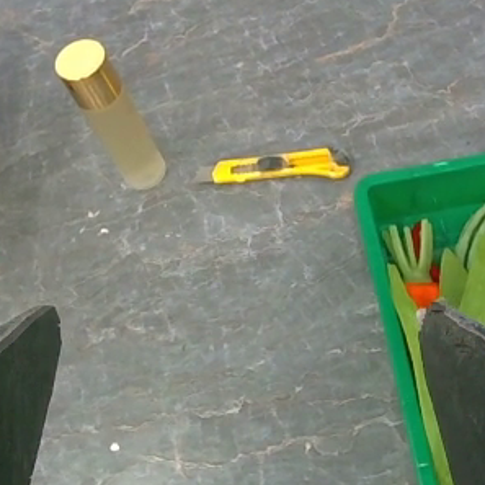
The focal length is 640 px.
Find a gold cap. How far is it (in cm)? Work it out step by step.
Location: (84, 67)
Edges: (70, 43), (104, 106)
Apparent size = sqrt((104 - 70)^2 + (106 - 43)^2) = 72 px
Physical size: about 5.4 cm
Distance = focal length * physical size / apparent size = 640 * 5.4 / 72 = 48.0 cm
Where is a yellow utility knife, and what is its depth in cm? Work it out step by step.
Location: (324, 162)
Edges: (204, 168), (349, 162)
Apparent size = sqrt((349 - 204)^2 + (168 - 162)^2) = 145 px
Physical size: about 14.0 cm
Distance = focal length * physical size / apparent size = 640 * 14.0 / 145 = 61.8 cm
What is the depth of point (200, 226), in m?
0.596
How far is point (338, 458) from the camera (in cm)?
48.5
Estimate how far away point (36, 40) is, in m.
0.747
